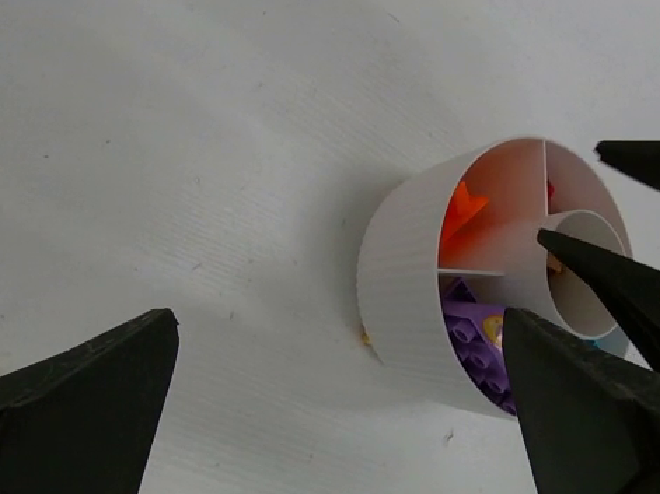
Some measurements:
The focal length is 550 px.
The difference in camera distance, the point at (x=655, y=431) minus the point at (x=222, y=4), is -23.4 cm.
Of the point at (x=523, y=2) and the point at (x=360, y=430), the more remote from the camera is the point at (x=523, y=2).
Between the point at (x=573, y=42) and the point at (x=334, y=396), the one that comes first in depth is the point at (x=334, y=396).
